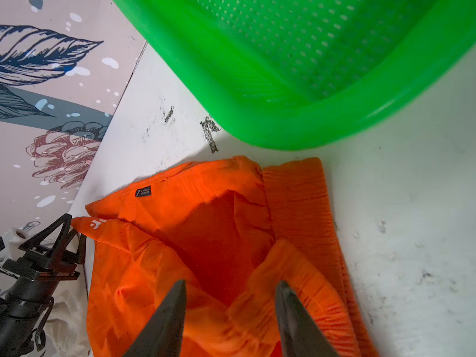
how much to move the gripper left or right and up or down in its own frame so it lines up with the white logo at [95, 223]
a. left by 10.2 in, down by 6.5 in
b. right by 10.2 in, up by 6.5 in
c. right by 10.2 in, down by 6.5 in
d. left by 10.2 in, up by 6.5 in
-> a
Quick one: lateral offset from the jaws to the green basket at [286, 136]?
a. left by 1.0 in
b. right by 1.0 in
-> b
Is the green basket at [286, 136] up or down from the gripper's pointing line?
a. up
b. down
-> a
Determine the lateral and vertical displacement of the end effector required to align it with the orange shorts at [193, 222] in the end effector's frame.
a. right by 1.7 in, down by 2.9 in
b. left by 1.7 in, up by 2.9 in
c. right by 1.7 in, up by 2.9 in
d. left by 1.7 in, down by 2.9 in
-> d
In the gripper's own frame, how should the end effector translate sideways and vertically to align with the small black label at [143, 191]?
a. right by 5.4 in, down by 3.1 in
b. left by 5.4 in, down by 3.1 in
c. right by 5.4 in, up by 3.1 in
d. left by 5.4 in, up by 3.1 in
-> b
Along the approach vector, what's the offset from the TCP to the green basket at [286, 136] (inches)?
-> 1.0 in.
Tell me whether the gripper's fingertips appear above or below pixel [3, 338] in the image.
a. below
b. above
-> b
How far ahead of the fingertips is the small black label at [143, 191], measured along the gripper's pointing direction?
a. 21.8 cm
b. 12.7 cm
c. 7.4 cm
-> a
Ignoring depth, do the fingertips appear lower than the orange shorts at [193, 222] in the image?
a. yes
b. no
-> a
